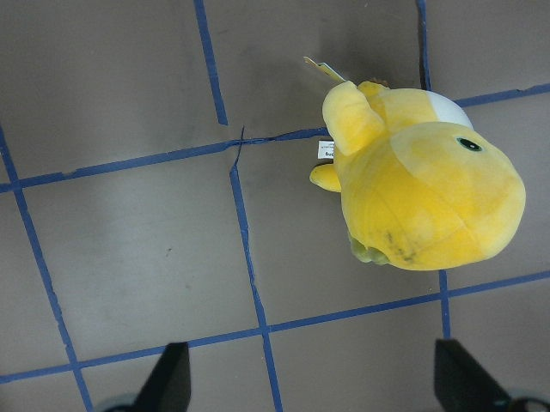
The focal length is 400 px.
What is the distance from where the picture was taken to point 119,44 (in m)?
0.423

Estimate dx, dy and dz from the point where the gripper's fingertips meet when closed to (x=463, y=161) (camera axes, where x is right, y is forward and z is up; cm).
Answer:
(10.9, 9.8, 8.7)

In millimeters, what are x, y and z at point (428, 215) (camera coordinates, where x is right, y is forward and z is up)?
(99, 260, -5)

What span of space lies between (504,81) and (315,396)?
45.2 cm

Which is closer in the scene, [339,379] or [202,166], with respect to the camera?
[202,166]

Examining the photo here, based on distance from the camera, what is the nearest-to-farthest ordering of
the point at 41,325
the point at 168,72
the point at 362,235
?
the point at 362,235 < the point at 168,72 < the point at 41,325

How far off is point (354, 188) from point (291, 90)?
192 mm

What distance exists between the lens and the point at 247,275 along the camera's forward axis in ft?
1.596

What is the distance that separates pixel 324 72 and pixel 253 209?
0.174 m

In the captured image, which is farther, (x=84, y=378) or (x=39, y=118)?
(x=84, y=378)

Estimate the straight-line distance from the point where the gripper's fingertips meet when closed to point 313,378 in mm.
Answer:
399

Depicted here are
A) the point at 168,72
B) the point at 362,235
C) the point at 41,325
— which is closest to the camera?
the point at 362,235

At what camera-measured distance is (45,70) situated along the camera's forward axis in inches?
16.68

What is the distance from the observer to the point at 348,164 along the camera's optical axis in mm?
329

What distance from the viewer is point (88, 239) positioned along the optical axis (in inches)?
18.27

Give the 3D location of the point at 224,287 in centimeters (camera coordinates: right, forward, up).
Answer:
(-6.3, 48.8, -9.9)

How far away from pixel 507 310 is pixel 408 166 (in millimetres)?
367

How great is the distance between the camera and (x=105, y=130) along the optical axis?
44.0 cm

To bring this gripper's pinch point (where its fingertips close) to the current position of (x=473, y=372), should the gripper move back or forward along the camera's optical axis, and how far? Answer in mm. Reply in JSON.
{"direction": "back", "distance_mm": 40}

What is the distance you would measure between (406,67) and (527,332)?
0.382m

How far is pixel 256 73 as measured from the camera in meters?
0.437

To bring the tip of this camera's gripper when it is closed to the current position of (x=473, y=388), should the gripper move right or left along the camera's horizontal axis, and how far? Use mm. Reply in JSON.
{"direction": "right", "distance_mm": 45}

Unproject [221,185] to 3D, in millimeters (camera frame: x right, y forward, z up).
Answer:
(-63, 461, 25)

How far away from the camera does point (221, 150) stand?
17.82 inches

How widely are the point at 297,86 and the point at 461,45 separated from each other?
0.189 meters

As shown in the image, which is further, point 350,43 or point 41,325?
point 41,325

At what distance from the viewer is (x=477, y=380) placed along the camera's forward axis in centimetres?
11.6
